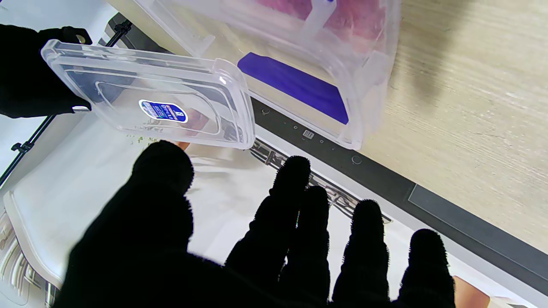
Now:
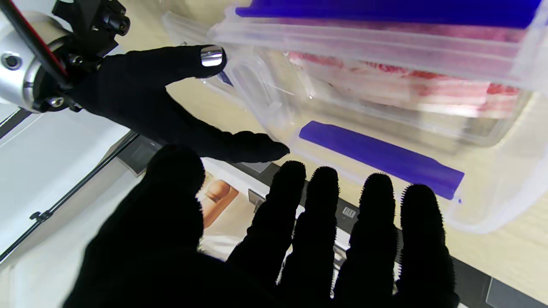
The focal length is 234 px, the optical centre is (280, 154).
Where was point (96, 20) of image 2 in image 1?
out of view
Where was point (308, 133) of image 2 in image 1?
[247, 61]
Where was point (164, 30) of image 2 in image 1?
out of view
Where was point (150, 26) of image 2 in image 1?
out of view
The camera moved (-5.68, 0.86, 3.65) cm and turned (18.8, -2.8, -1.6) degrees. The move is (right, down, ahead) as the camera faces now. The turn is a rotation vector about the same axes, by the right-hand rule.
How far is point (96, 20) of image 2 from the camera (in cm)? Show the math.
Match in image 1: out of view, so can't triangulate
Depth ≈ 17.9 cm
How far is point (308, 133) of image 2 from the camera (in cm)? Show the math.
Match in image 1: (247, 61)
Lens distortion: small
With the camera's turn undone = (247, 61) rotated by (-18.8, 2.8, 1.6) degrees = (262, 142)
Parallax in x = 262 - 308 = -46 px
Pixels from centre = 262 - 280 = -18 px
Depth = (focal length * move right - pixels from centre * move ahead) / parallax = (234 * (-5.68) - (-18) * 3.65) / (-46) = (-1329.12 - (-65.7)) / (-46) = -1263.42 / (-46) = 27.5 cm
